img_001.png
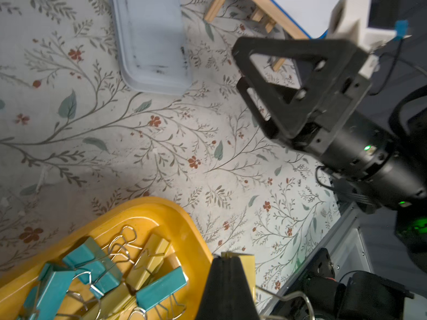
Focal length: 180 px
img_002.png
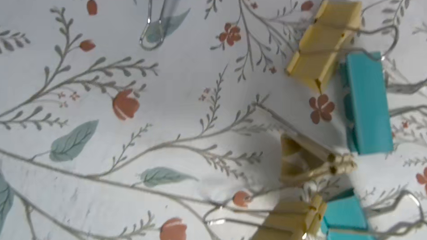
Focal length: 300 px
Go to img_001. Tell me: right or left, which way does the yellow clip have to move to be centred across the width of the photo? Right.
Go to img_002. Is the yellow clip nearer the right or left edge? Right.
